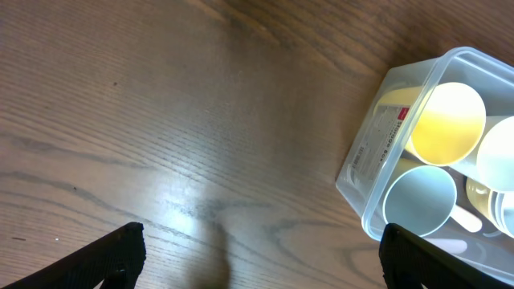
the container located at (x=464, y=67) alignment move from the tool axis	right: 182 mm, up: 34 mm
the yellow cup located at (x=448, y=129) left/right of gripper	right
end effector to the yellow cup located at (x=448, y=129) axial	164 mm
